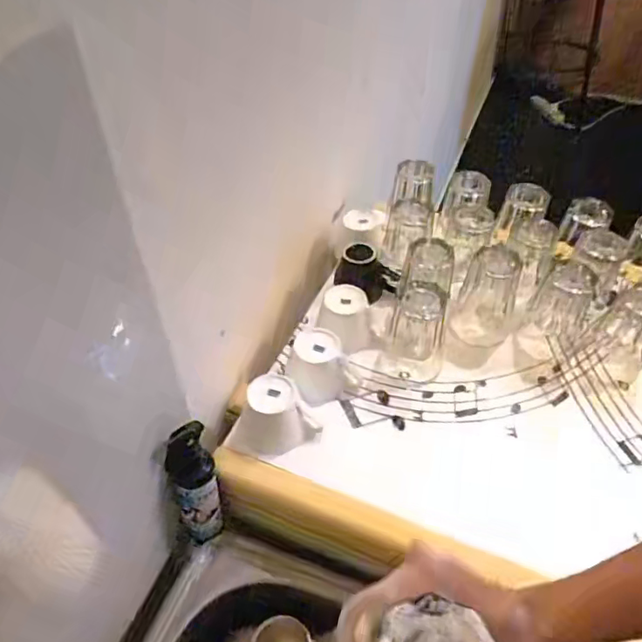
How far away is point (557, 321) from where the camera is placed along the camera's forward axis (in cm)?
75.5

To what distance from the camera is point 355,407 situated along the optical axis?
72.2 cm

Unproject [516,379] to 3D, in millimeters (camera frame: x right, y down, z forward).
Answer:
(268, 81, 751)

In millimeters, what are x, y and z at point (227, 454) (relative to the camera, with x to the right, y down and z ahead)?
(-116, 166, 680)

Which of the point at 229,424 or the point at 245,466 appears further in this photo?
the point at 229,424

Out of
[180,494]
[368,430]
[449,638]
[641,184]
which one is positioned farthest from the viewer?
[641,184]

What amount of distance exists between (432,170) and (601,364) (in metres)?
0.381

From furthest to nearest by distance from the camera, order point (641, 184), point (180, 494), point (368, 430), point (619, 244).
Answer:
point (641, 184) → point (619, 244) → point (368, 430) → point (180, 494)

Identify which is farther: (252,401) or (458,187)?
(458,187)

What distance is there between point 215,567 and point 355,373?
0.296 meters

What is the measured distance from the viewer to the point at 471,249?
875 millimetres

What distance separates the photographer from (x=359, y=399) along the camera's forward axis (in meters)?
0.730

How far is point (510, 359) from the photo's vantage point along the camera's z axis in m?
0.771

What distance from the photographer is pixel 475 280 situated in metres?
0.772

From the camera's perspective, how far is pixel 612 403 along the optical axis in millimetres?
732

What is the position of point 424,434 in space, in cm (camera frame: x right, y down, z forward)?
(13.2, 14.5, 69.7)

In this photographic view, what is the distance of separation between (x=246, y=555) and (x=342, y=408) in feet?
0.707

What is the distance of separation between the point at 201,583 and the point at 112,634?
0.107 meters

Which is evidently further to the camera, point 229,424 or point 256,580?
point 229,424

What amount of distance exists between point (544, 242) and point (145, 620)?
2.332ft

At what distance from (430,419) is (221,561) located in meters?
0.313

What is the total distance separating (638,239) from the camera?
31.14 inches

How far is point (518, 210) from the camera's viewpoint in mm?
828
